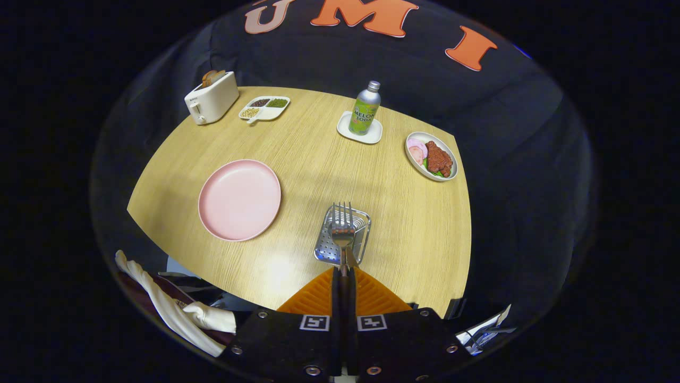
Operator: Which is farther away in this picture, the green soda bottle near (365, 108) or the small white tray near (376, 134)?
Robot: Of the green soda bottle near (365, 108) and the small white tray near (376, 134), the one with the larger depth is the small white tray.
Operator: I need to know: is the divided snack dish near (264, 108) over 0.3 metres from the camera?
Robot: Yes
